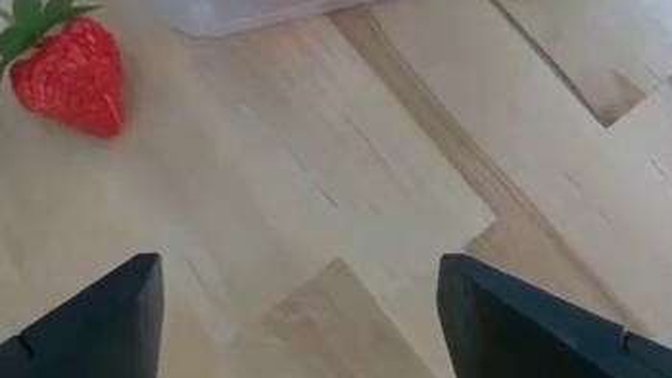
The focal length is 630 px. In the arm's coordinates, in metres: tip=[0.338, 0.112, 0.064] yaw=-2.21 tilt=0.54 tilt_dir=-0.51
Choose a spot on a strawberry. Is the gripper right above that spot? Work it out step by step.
Strawberry: pixel (66, 79)
Spot straight below the gripper: (312, 282)
Error right in the picture ≈ -0.066 m
Error up in the picture ≈ 0.053 m
Picture right, in the arm's axes = (cos(yaw), sin(yaw)) = (cos(-2.21), sin(-2.21)) = (-0.597, -0.803)
Picture up, in the arm's axes = (-sin(yaw), cos(yaw)) = (0.803, -0.597)
Move = error right * picture right + error up * picture up = -0.066 * (-0.597, -0.803) + 0.053 * (0.803, -0.597) = (0.082, 0.021) m
Target = tip + move = (0.338, 0.112) + (0.082, 0.021) = (0.420, 0.133) m
Distance to move = sqrt(0.082^2 + 0.021^2) = 0.085 m
Lined up (within 0.02 m)? 0.085 >= 0.02, so no
